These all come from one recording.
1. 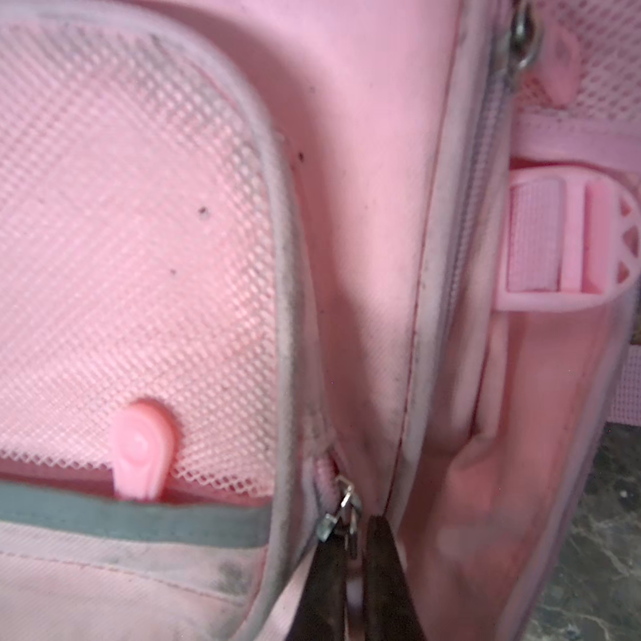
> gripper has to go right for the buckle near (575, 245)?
Yes.
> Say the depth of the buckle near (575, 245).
It's 77 millimeters away.
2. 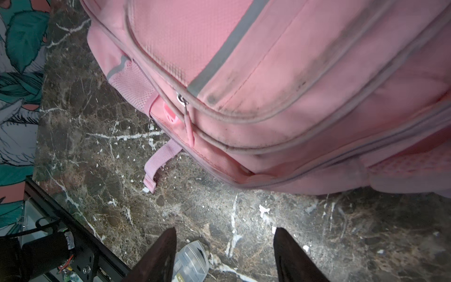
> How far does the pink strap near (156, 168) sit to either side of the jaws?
Roughly 90 millimeters left.
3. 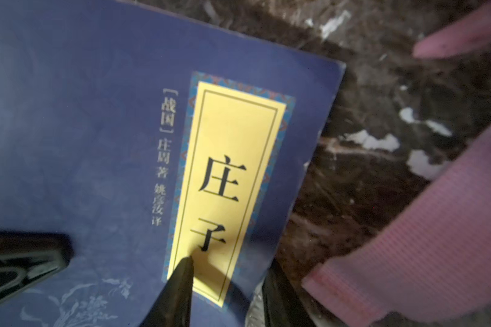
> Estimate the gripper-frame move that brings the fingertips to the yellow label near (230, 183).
The move is 3 millimeters right, 40 millimeters up and 5 millimeters forward.
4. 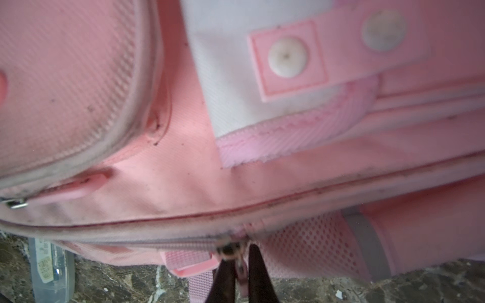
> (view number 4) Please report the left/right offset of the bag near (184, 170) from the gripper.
I'd say 25 millimeters left.
